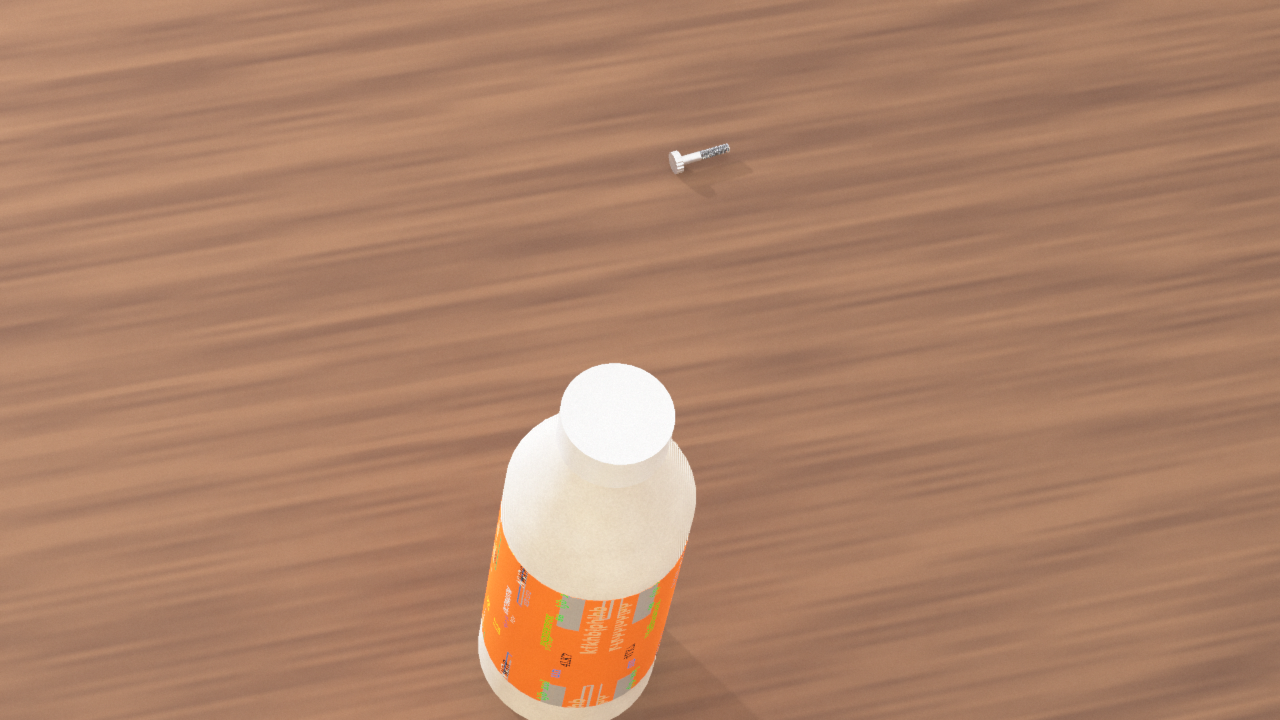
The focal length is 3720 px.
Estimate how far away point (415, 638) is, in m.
1.085
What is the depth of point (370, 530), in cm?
110.0
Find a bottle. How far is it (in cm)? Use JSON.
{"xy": [587, 550], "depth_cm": 98.5}
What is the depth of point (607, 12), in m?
1.202
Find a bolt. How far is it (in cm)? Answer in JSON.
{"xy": [694, 157], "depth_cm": 117.2}
